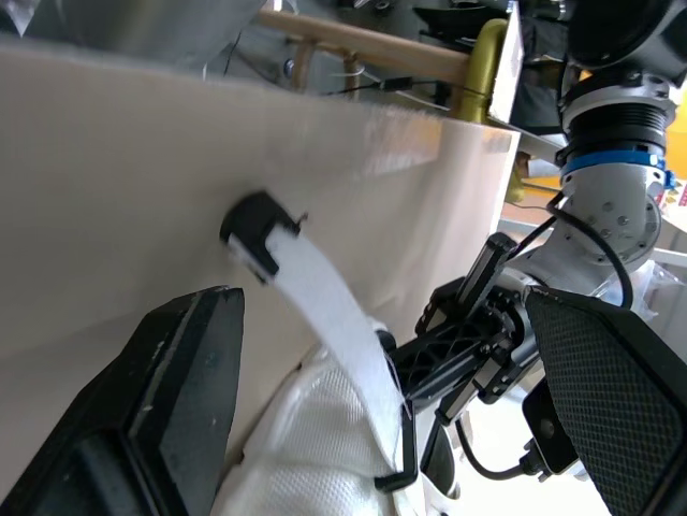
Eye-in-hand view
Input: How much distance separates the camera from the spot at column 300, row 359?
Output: Roughly 18.0 cm.
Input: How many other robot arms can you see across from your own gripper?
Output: You can see one other robot arm.
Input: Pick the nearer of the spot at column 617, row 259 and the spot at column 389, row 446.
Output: It looks like the spot at column 389, row 446 is nearer.
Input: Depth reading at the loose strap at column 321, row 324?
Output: It's roughly 11.9 cm from the lens.
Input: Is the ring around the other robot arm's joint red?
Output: No, the ring is blue.
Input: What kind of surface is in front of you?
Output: A pale, smooth tabletop
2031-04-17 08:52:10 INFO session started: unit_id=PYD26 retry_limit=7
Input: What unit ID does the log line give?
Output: The unit ID is PYD26.
